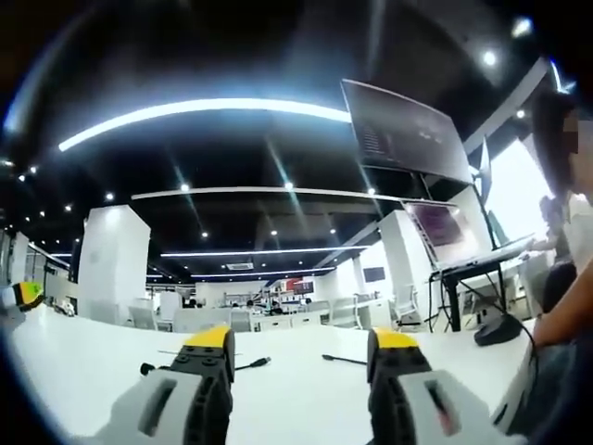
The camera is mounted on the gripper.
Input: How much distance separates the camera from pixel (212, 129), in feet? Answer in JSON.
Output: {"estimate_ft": 6.8}
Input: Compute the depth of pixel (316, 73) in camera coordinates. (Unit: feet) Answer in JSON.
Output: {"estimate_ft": 5.1}
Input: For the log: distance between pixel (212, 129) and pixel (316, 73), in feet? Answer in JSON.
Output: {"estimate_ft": 4.7}
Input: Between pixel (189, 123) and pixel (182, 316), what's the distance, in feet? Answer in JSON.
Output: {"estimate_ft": 7.2}
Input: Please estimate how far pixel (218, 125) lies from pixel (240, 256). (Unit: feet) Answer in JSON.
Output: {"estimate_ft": 13.1}
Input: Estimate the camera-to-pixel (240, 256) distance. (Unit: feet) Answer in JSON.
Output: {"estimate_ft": 17.9}
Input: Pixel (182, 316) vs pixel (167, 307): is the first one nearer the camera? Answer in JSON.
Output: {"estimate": true}
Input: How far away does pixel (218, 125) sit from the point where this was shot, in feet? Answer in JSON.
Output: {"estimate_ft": 6.7}
